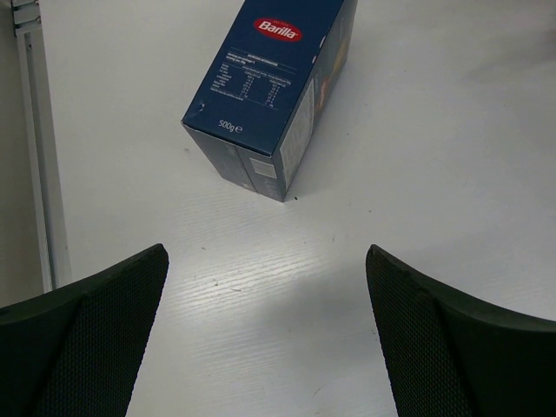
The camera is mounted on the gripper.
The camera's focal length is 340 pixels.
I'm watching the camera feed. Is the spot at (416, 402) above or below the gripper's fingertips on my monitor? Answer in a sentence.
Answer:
The spot at (416, 402) appears below the gripper's fingertips in the image.
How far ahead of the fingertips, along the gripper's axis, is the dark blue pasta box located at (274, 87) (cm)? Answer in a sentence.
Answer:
Moving straight along its axis, the tool tip reaches the level of the dark blue pasta box located at (274, 87) after 15.2 centimeters.
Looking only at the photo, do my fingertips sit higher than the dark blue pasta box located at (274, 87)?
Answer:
No.
